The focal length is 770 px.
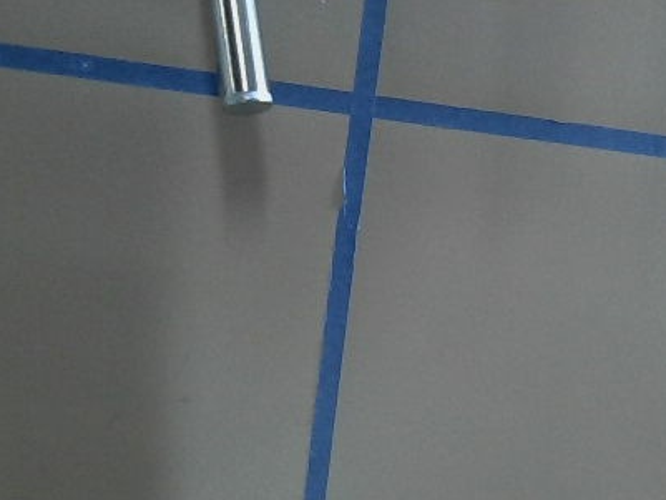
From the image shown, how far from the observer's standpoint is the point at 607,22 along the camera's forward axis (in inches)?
13.57

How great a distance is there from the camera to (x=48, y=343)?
0.34 metres

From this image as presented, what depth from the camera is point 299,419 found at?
1.122 ft

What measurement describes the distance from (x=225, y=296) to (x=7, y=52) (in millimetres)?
135

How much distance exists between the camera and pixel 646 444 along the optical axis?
0.35m

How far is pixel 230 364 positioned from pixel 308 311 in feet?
0.14

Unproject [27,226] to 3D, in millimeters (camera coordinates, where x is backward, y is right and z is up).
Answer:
(-333, -129, 10)

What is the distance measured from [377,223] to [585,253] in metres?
0.10

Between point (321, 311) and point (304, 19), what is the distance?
127 millimetres

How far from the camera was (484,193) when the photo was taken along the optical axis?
0.34m

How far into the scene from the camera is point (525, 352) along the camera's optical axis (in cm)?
34.7

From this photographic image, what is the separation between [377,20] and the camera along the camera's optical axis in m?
0.34

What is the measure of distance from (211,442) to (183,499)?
0.03m

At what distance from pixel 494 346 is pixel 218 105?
0.16 metres

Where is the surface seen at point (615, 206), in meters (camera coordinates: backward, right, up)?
(-0.347, 0.129, 0.020)

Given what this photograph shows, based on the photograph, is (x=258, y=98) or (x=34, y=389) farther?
(x=34, y=389)

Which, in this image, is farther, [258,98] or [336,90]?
[336,90]

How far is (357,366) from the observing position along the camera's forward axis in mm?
343

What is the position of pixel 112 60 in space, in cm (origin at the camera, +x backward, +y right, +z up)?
(-33.3, -9.3, 7.9)

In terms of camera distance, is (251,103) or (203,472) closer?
(251,103)

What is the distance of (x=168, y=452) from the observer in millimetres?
339
